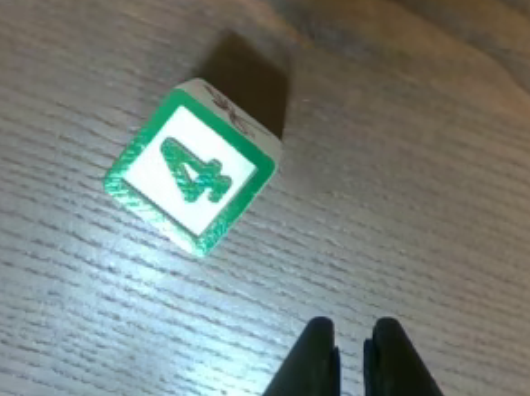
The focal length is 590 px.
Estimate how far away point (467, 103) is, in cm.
16.8
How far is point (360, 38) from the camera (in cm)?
16.2
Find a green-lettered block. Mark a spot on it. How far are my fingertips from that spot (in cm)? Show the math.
Where the fingertips would meet: pixel (342, 351), depth ≈ 9.5 cm
Green-lettered block: pixel (192, 170), depth ≈ 13.4 cm
Forward = object depth - fingertip depth = 13.4 - 9.5 = 3.9 cm
Right of the fingertips ≈ -3.5 cm
Down from the fingertips ≈ -2.7 cm
Straight-line distance = sqrt(forward^2 + right^2 + down^2) = sqrt(3.9^2 + (-3.5)^2 + (-2.7)^2) = 5.9 cm
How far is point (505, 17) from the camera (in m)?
0.16
